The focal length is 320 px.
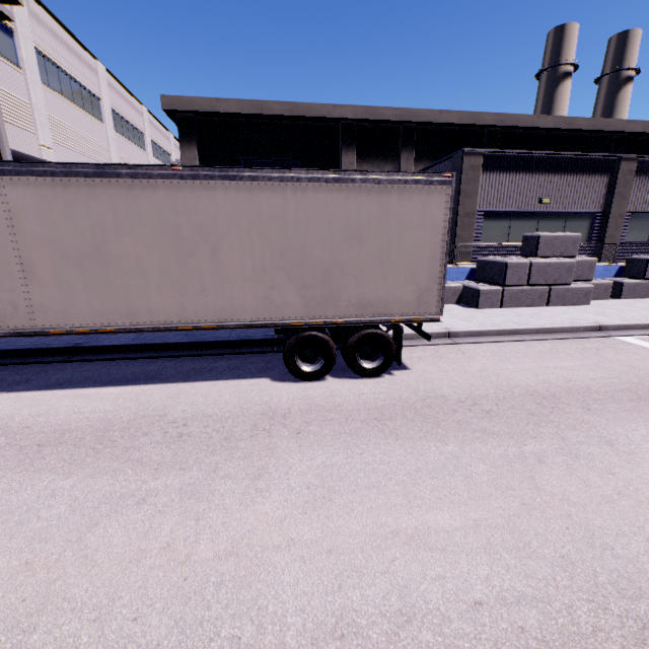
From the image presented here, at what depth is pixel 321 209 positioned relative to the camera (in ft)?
19.3

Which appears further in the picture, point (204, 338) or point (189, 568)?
point (204, 338)

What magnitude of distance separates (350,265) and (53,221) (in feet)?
16.7

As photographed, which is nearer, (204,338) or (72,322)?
(72,322)

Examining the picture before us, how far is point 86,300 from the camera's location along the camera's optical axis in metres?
5.74

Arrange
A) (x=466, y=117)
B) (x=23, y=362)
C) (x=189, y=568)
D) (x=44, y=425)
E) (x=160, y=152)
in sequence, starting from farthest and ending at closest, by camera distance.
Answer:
1. (x=160, y=152)
2. (x=466, y=117)
3. (x=23, y=362)
4. (x=44, y=425)
5. (x=189, y=568)

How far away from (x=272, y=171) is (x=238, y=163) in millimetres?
17652

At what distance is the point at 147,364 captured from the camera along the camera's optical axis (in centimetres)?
771

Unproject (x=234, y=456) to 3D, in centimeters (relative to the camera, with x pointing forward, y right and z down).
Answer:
(443, -122, 180)

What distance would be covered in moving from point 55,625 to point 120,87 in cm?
3554

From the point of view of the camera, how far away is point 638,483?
393cm

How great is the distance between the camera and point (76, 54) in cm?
2078

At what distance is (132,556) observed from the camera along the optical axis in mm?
3035

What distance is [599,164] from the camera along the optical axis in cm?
1559

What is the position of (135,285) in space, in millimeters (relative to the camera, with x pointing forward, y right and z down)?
(5785, -3372, -696)

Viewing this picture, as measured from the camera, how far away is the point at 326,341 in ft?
21.4

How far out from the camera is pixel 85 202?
536 centimetres

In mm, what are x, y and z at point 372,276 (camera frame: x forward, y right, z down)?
(6328, 939, -939)

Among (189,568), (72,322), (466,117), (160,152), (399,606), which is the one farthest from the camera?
(160,152)

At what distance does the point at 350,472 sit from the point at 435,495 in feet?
3.38

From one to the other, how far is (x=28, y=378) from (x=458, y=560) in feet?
28.2

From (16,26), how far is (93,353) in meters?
19.3

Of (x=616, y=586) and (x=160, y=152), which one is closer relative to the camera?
(x=616, y=586)
